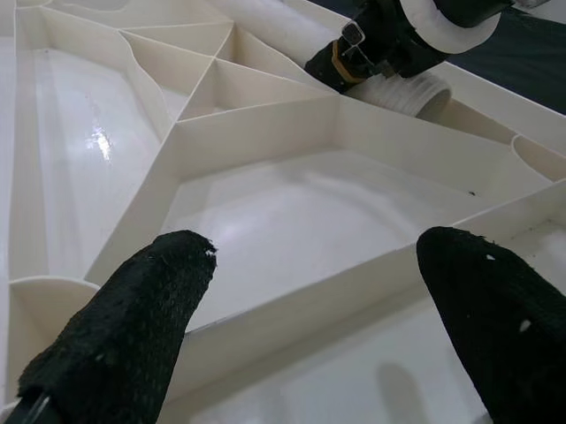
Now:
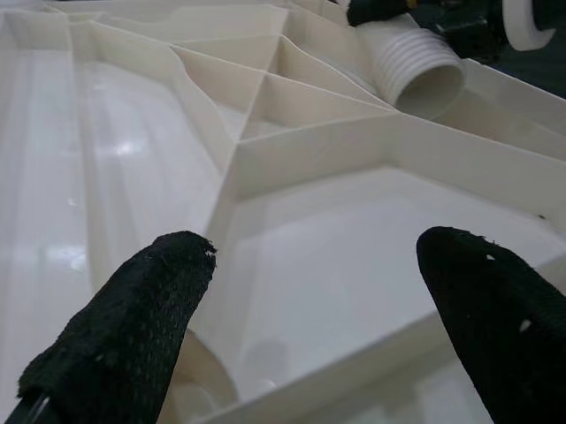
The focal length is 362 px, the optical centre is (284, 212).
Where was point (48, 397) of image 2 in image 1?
on the gripper
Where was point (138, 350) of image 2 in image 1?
on the gripper
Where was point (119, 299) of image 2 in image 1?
on the gripper
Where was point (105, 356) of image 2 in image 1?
on the gripper
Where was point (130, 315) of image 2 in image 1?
on the gripper
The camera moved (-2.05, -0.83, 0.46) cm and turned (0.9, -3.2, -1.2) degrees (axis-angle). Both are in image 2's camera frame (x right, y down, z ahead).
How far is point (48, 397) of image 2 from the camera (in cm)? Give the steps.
Match in image 1: it moves with the camera, so can't triangulate
Depth by eye ≈ 5.1 cm
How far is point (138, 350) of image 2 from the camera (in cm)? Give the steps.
Match in image 1: it moves with the camera, so can't triangulate
Depth by eye ≈ 6.2 cm
